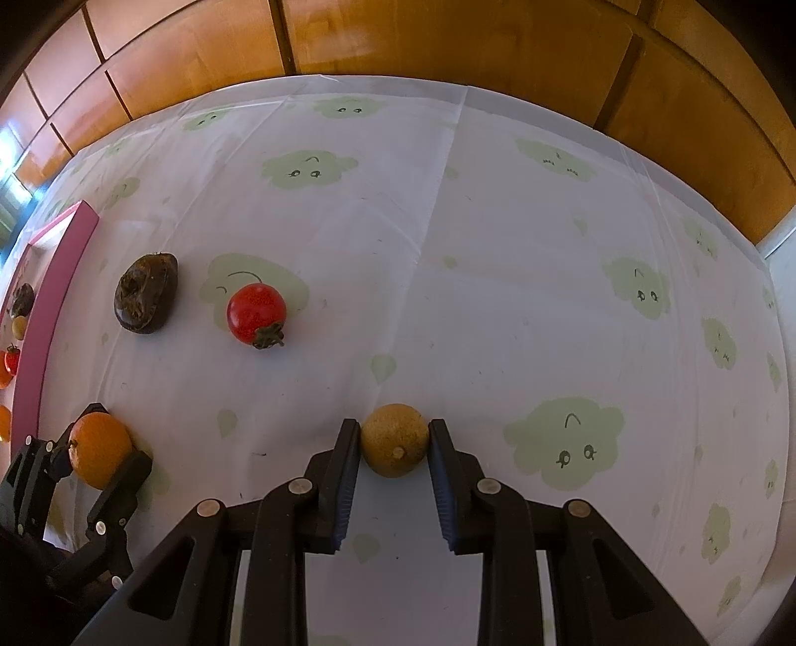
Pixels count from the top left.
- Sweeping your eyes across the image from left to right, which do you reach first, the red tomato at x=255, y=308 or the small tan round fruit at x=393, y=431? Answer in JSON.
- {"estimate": "the red tomato"}
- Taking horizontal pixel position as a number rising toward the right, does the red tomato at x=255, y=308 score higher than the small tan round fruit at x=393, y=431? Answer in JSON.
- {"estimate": "no"}
